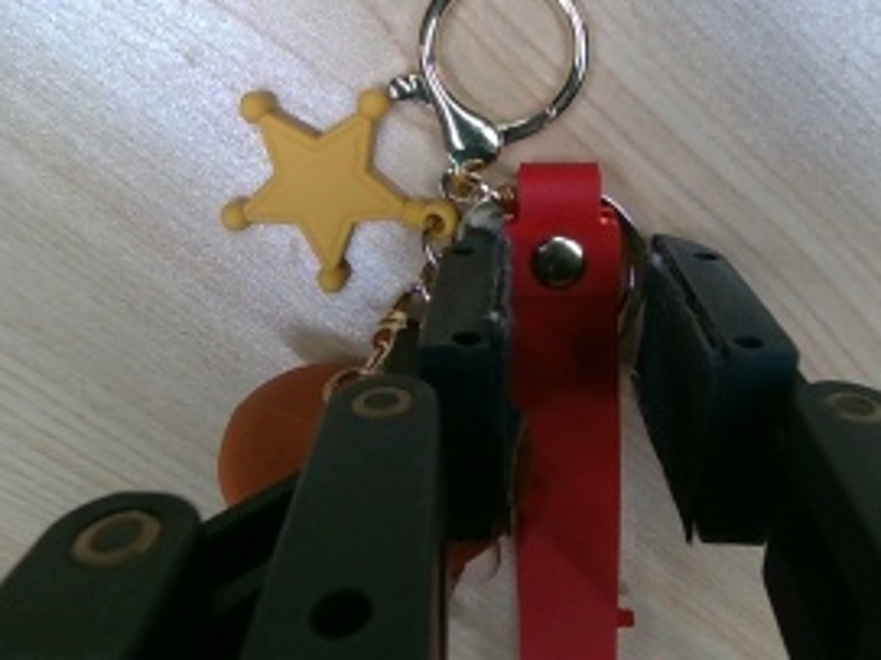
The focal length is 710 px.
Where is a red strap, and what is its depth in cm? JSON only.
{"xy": [564, 388], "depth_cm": 9.1}
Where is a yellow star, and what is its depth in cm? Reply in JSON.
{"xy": [326, 193], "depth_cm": 10.3}
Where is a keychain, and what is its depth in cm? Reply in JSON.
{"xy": [564, 229], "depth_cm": 8.6}
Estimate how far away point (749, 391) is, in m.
0.072
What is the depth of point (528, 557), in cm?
9.7
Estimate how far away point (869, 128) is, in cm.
10.3
